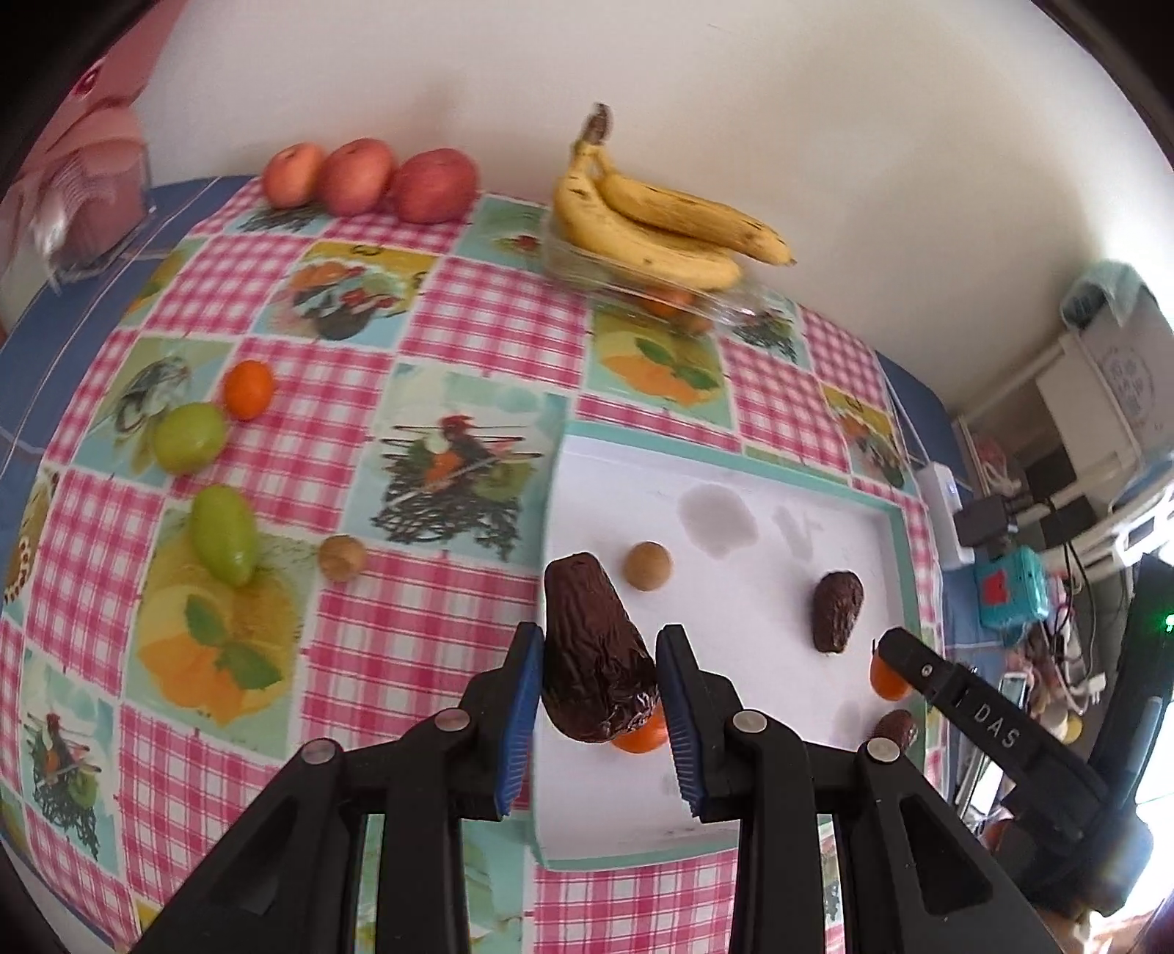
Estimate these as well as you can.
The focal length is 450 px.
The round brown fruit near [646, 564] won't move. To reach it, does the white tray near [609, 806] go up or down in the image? up
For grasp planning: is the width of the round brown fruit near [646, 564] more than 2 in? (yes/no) no
